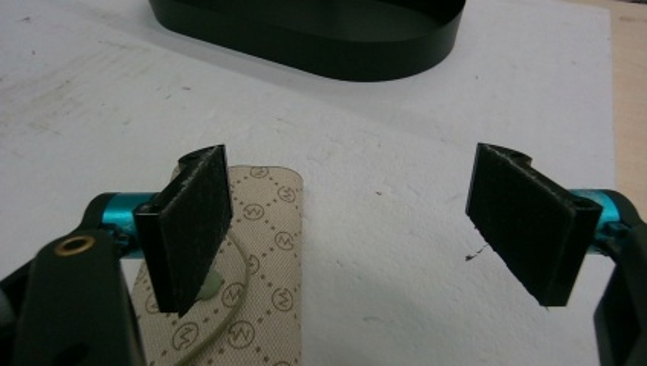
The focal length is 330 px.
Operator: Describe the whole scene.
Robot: Two black gripper pads with teal fittings reach in from the left and right over a worn white surface. A beige item printed with dark circled symbols lies partly behind the left pad. A black container with rounded ends sits at the top, cut off by the edge of the photo.
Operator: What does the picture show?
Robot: A robot gripper's open jaws above a white surface, with a beige patterned item and a black container with rounded ends.
Operator: Please determine how far apart the point at (554, 89) and the beige patterned pouch at (260, 267) are. Measure in cm.
Robot: ~22.4 cm.
Operator: The point at (540, 154) — depth? Measure in cm.
Robot: ~18.1 cm.
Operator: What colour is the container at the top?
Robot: It is black.
Operator: From where this photo was taken, how far away is the point at (139, 272)? Measure in cm.
Robot: ~13.1 cm.
Operator: Quick one: depth of the beige patterned pouch at (260, 267)? Measure in cm.
Robot: ~11.9 cm.
